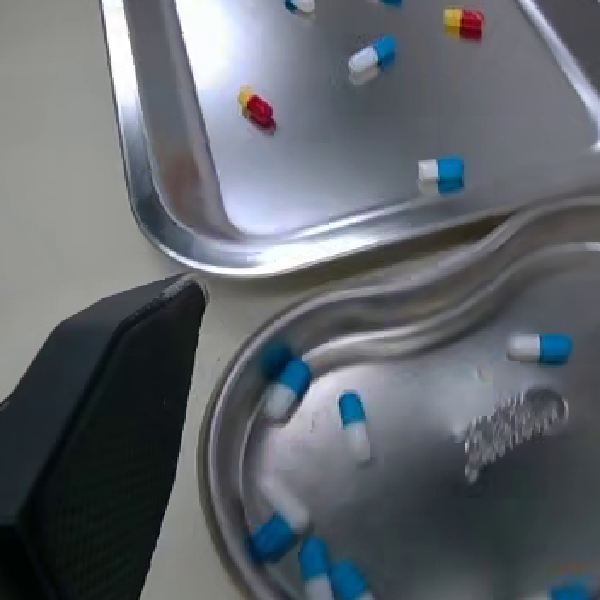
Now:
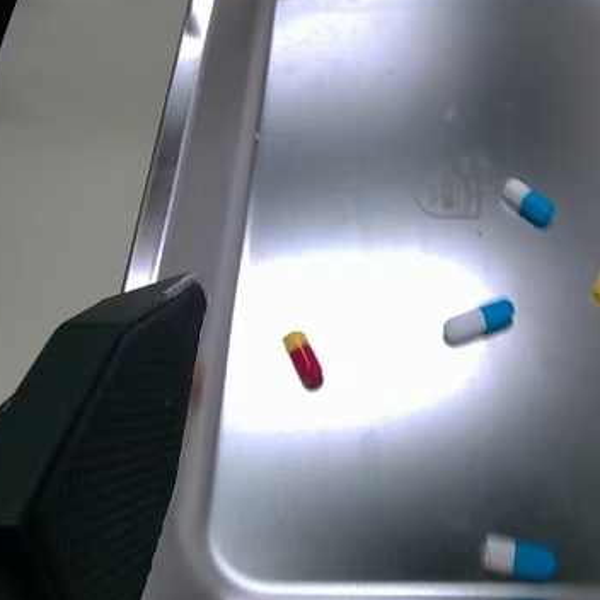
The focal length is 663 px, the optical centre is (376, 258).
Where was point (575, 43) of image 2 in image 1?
out of view
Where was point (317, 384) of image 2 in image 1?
[271, 123]
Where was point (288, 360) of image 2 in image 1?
[247, 111]
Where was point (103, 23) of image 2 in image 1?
out of view
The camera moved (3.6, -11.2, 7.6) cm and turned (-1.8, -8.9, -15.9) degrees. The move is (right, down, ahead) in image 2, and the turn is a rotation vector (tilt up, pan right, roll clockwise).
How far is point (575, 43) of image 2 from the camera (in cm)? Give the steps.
Match in image 1: out of view, so can't triangulate
Estimated depth ≈ 28.2 cm
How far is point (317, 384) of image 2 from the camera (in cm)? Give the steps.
Match in image 1: (271, 123)
Lens distortion: small
Without the rotation = (271, 123) rotated by (1.8, 8.9, 15.9) degrees = (417, 93)
Parallax in y = 93 - 384 = -291 px
Pixels from centre = 93 - 258 = -165 px
Depth = (focal length × move down - pixels from centre × move ahead) / parallax = (663 × (-11.2) - (-165) × 7.6) / (-291) = (-7425.6 - (-1254)) / (-291) = -6171.6 / (-291) = 21.2 cm
